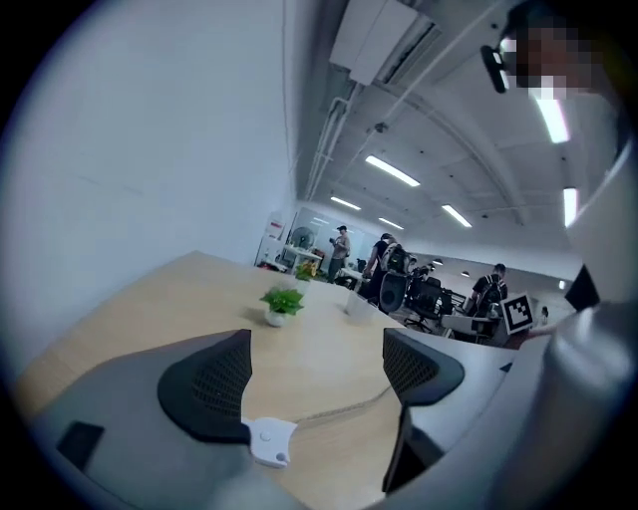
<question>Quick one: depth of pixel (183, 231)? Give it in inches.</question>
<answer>Around 24.2 in.</answer>
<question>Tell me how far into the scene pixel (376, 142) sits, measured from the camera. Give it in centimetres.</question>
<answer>Around 299.7 cm.</answer>
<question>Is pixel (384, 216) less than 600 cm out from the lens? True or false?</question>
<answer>true</answer>
